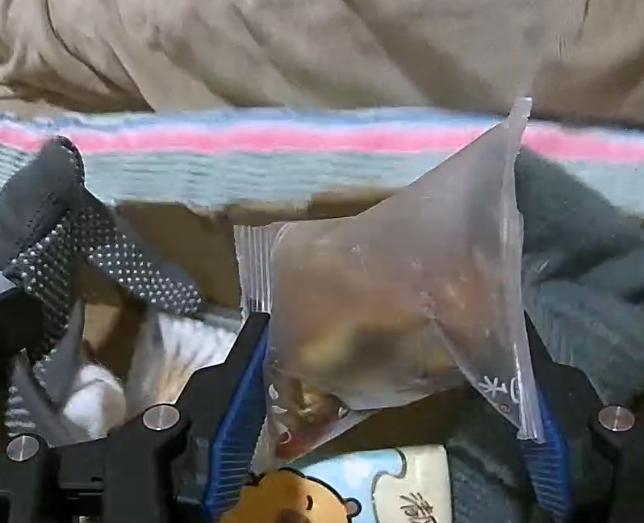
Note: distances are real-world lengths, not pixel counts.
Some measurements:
Query: Compute the norm of the vector from the spot at (255, 495) to the spot at (421, 426). Tell me briefly.
Result: It's about 4.8 cm.
Query: Locate a dark grey garment and estimate the distance from the camera (centimeters).
Result: (588, 261), 12.1 cm
Query: Depth-wise, which is further back, the spot at (15, 341) or the spot at (209, 225)? Tell me briefly.
Result: The spot at (209, 225), I'd say.
